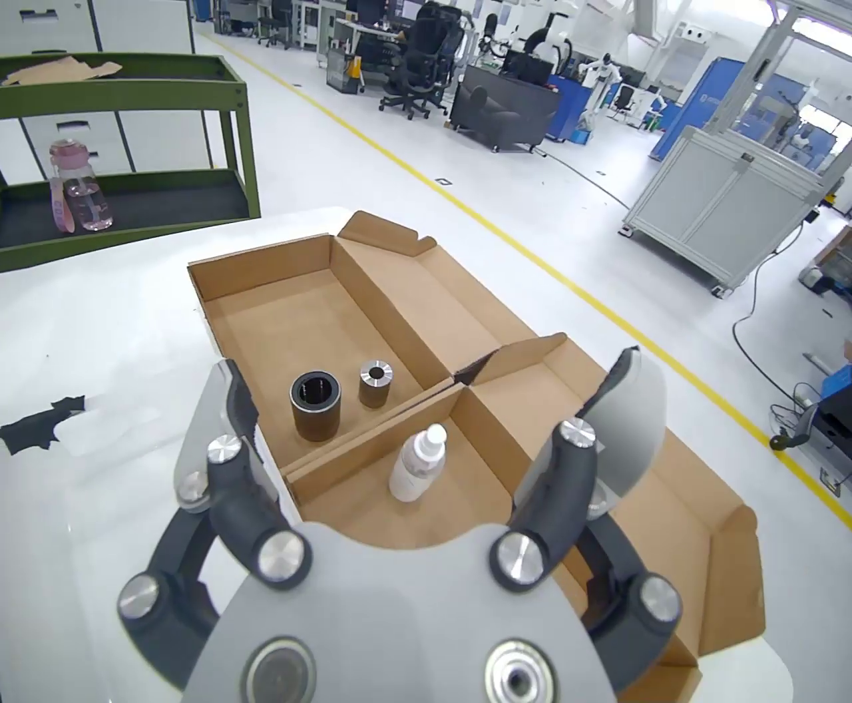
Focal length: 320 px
Edge to edge, the dark hollow cylinder at pixel column 315, row 405 spans 48 mm.
Taking its longest dimension, the dark hollow cylinder at pixel column 315, row 405 measures about 81 mm.
The real-world distance between the green cart at pixel column 178, row 194 and the smaller metal cylinder at pixel column 375, row 385 is approximately 1029 mm.
